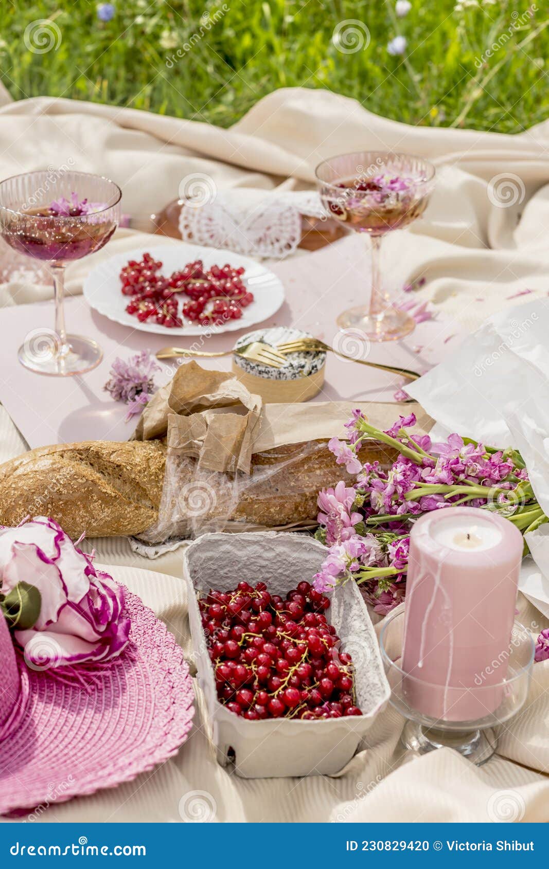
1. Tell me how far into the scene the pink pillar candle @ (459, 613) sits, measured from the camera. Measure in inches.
33.6 in
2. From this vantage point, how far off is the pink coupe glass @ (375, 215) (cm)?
122.1 cm
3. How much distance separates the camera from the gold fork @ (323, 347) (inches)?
45.1 in
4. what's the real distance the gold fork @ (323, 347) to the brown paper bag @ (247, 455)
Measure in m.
0.147 m
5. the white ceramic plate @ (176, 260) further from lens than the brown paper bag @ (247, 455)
yes
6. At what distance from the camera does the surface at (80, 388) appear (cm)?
117.6 cm
